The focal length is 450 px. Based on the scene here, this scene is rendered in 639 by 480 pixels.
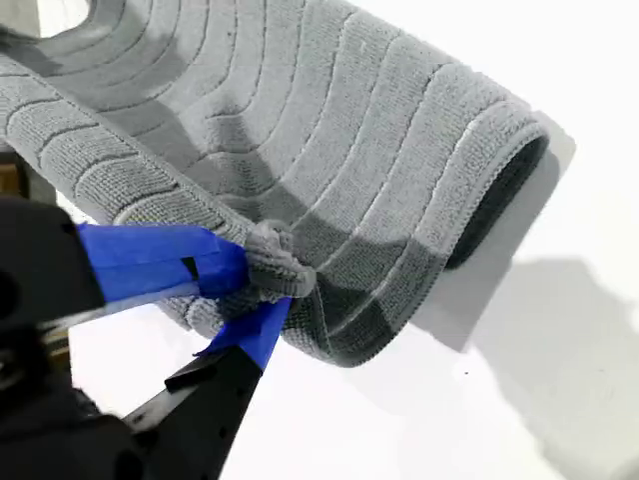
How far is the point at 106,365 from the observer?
1.917 feet

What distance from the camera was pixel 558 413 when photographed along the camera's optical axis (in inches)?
7.17

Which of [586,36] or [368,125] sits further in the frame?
[368,125]

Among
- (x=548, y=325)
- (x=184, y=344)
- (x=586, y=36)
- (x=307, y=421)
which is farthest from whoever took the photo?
(x=184, y=344)

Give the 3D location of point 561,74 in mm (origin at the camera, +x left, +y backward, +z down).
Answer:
(-81, -155, -56)

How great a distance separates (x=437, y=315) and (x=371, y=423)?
0.286 feet

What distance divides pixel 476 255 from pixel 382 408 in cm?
10.9

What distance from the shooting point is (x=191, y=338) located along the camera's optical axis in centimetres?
39.7

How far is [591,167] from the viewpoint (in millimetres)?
155

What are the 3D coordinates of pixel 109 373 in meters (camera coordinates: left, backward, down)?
(0.274, -0.582, 0.171)

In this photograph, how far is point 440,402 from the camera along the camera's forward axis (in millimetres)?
221

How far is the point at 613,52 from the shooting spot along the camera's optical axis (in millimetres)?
144

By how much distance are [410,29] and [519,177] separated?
7.5cm

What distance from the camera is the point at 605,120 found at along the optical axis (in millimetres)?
149

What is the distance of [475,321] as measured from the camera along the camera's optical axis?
19.8cm

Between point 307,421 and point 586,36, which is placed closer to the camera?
point 586,36

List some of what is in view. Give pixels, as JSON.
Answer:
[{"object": "doubled towel", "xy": [330, 150]}]

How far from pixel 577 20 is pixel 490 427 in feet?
0.55
